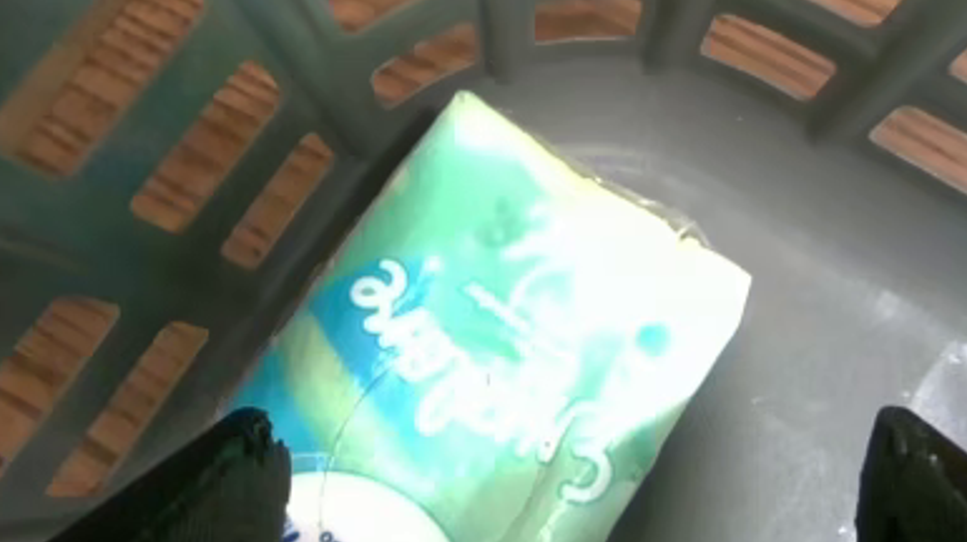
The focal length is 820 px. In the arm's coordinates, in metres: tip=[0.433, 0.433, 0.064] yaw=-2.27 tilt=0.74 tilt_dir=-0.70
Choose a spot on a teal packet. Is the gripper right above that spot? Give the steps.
Teal packet: at (480, 370)
Going straight down, the gripper lands at: (530, 450)
Error right in the picture ≈ -0.006 m
Error up in the picture ≈ 0.010 m
Picture right, in the arm's axes = (cos(yaw), sin(yaw)) = (cos(-2.27), sin(-2.27)) = (-0.644, -0.765)
Picture up, in the arm's axes = (-sin(yaw), cos(yaw)) = (0.765, -0.644)
Move = error right · picture right + error up · picture up = -0.006 · (-0.644, -0.765) + 0.010 · (0.765, -0.644) = (0.012, -0.002) m
Goal = tip + move = (0.433, 0.433) + (0.012, -0.002) = (0.445, 0.431) m
Distance to move = √(0.012² + (-0.002)²) = 0.012 m
Lined up (within 0.02 m)? 0.012 < 0.02, so yes
